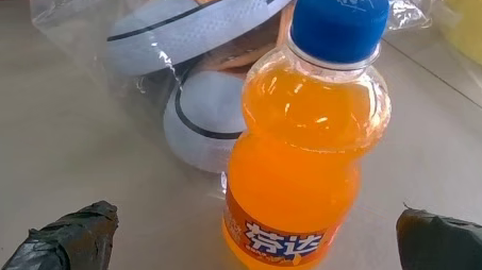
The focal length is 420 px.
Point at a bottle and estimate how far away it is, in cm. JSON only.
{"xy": [315, 97], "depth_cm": 12.7}
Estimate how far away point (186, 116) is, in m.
0.247
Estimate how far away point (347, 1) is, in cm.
11.3
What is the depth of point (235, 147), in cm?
18.2
